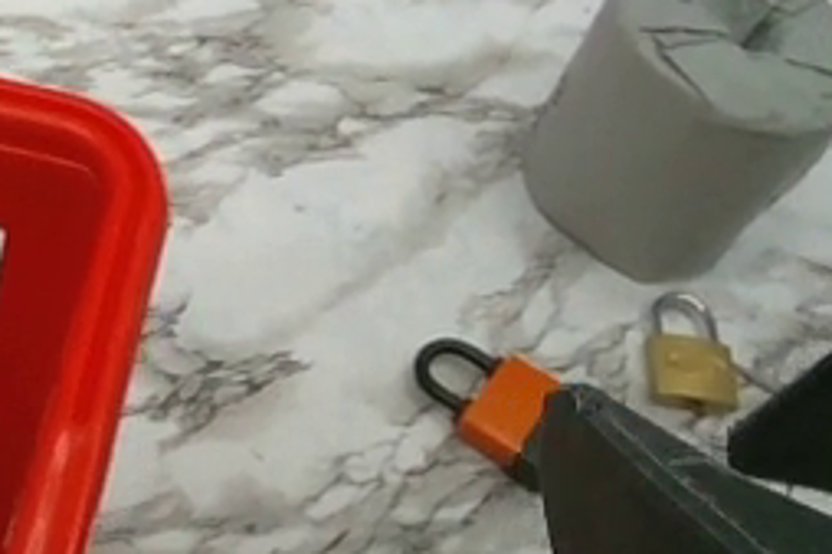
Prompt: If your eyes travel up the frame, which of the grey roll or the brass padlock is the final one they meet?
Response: The grey roll.

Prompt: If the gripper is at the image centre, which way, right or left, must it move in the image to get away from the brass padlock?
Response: Left.

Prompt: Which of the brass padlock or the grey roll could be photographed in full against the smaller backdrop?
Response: The brass padlock.

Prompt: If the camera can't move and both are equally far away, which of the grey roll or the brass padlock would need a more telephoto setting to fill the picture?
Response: The brass padlock.

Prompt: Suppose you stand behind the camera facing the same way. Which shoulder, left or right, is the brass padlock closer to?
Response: Right.

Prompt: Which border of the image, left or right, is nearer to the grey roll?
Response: Right.

